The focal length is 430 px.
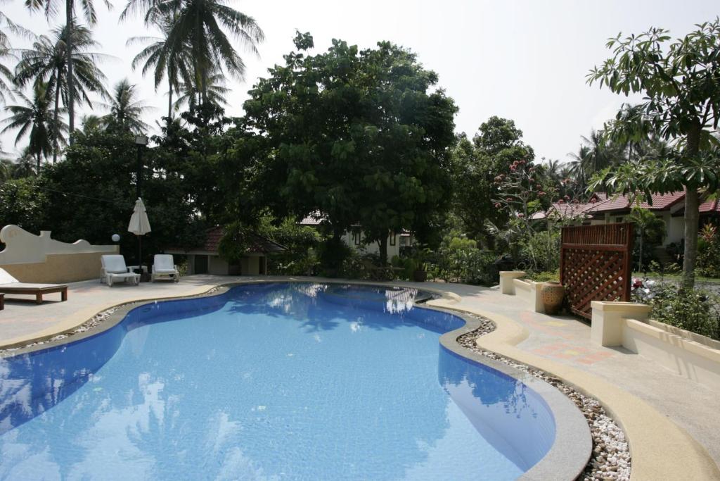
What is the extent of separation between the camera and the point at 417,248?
20078mm

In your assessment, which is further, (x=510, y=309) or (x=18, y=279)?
(x=18, y=279)

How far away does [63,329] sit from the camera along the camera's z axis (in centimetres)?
757

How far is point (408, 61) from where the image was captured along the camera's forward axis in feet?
57.9

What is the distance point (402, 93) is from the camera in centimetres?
1652

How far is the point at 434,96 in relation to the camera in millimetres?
17938

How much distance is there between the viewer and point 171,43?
2294 cm

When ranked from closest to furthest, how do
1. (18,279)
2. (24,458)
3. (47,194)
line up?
(24,458)
(18,279)
(47,194)

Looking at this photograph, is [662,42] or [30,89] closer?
[662,42]

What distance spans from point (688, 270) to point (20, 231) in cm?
1687

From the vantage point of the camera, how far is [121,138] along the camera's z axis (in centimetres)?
1875

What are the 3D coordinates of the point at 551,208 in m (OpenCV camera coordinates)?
(5.93, -1.00, 13.45)

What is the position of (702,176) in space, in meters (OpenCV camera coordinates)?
(4.69, -0.87, 5.94)

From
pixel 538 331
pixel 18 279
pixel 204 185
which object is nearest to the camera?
pixel 538 331

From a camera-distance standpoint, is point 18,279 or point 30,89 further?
point 30,89

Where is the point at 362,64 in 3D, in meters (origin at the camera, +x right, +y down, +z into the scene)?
(0.10, -7.05, 17.44)

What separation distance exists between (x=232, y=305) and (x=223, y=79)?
19638mm

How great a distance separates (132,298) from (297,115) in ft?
30.6

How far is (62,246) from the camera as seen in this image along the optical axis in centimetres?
1488

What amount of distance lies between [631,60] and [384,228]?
10960 mm

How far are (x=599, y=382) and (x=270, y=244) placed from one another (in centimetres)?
1657

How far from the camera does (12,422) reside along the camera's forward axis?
4.80m

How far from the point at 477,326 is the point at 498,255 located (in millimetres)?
14889
